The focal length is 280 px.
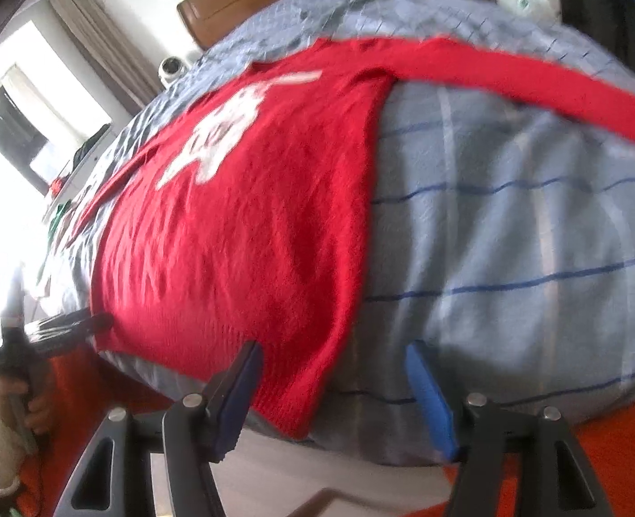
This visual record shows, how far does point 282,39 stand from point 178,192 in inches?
25.56

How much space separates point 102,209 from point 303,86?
1.255 feet

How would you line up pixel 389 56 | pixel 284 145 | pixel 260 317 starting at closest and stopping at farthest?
pixel 260 317 < pixel 284 145 < pixel 389 56

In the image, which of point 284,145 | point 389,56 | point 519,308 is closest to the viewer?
point 519,308

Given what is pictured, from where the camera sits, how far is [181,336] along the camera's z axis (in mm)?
162

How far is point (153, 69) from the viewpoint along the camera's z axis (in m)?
1.722

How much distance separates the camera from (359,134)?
15.5 cm

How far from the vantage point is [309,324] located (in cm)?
12.9

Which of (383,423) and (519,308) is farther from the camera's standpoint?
(383,423)

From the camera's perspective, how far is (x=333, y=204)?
0.143 metres

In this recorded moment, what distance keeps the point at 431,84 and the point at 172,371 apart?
30.2 cm

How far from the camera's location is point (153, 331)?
179mm

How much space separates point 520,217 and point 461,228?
2.9 cm

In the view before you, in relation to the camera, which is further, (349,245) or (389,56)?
(389,56)

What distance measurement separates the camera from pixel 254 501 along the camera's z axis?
509mm

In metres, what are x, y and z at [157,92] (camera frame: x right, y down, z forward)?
(-1.469, -1.517, 1.851)

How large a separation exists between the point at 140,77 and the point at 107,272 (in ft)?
8.348

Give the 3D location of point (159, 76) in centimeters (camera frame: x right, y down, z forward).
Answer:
(-132.1, -151.0, 162.7)

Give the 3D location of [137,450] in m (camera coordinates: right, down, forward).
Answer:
(-0.056, 0.057, 0.054)

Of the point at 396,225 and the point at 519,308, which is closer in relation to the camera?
the point at 519,308

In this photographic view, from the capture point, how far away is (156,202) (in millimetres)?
233

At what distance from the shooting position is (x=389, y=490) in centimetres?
42.4

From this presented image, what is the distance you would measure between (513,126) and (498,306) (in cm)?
11.4
